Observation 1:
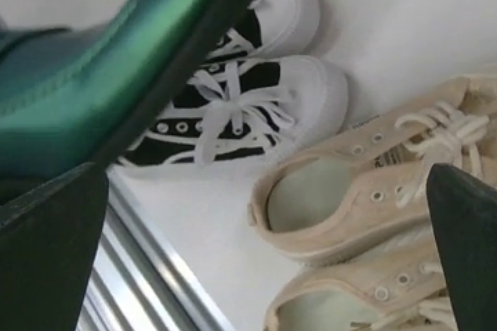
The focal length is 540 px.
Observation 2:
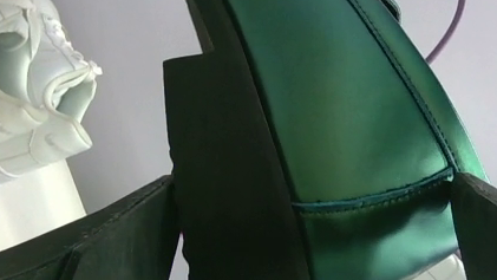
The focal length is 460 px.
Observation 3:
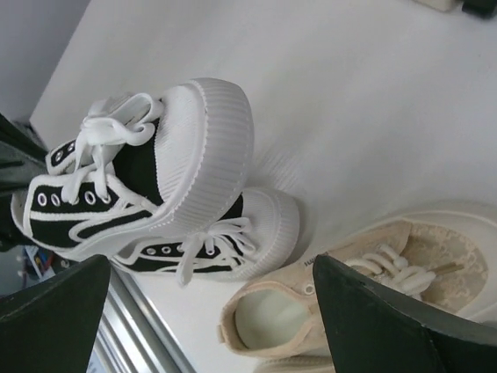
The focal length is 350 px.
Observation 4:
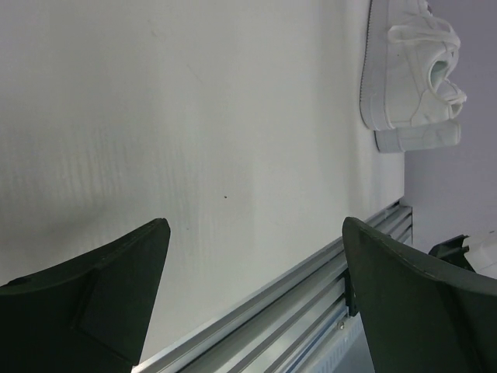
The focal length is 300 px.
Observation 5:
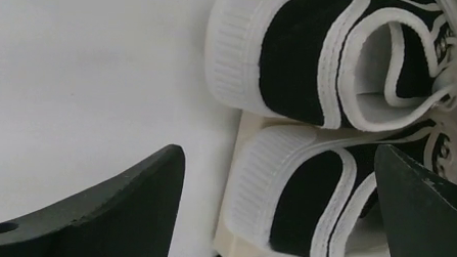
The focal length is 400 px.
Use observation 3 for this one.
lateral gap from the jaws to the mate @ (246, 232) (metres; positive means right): 0.03
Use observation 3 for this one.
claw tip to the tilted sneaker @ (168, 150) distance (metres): 0.07
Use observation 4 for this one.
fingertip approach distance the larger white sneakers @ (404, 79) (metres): 0.30
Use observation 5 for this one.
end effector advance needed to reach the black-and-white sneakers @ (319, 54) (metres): 0.04
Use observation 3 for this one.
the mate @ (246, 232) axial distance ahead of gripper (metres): 0.12
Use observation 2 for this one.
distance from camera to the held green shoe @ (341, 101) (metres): 0.14
